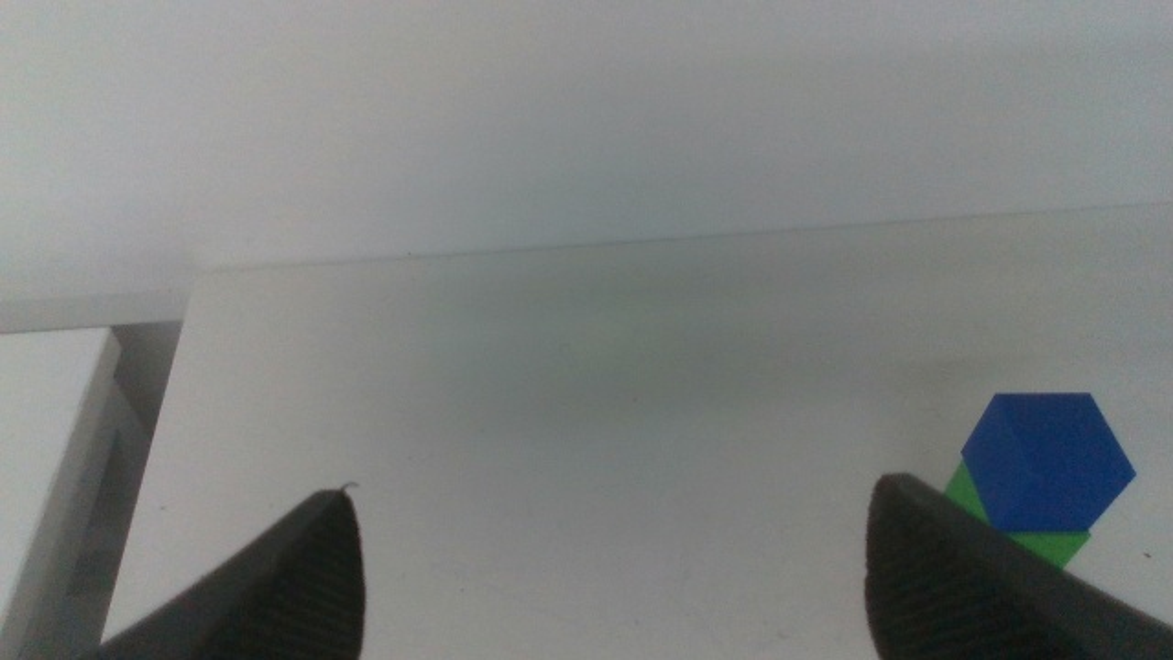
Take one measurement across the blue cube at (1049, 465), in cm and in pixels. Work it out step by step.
Physical size ≈ 6.8 cm
Opposite edges: (1049, 395), (1049, 530)
Size in pixels = 530 − 395 = 135 px
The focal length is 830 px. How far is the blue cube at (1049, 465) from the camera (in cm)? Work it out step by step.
Distance = focal length × physical size ÷ size in pixels = 830 × 6.8 ÷ 135 = 41.8 cm
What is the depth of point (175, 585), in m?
0.502
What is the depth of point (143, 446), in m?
0.617
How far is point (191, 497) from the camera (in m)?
0.544
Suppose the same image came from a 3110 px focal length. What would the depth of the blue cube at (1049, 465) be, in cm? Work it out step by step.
Distance = focal length × physical size ÷ size in pixels = 3110 × 6.8 ÷ 135 = 156.7 cm
